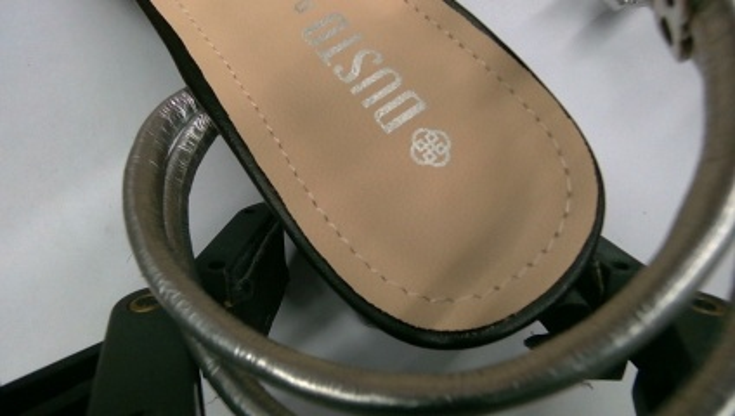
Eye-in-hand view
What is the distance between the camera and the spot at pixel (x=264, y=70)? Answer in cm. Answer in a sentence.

The camera sees the spot at pixel (x=264, y=70) at a depth of 7.5 cm.

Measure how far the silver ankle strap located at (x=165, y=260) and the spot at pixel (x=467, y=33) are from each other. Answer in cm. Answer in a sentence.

The vector from the silver ankle strap located at (x=165, y=260) to the spot at pixel (x=467, y=33) has a length of 7.3 cm.

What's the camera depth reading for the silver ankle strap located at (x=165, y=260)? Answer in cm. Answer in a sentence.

Relative to the camera, the silver ankle strap located at (x=165, y=260) sits at a depth of 6.1 cm.

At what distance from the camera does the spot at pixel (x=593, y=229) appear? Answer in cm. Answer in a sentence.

The camera is separated from the spot at pixel (x=593, y=229) by 6.7 cm.

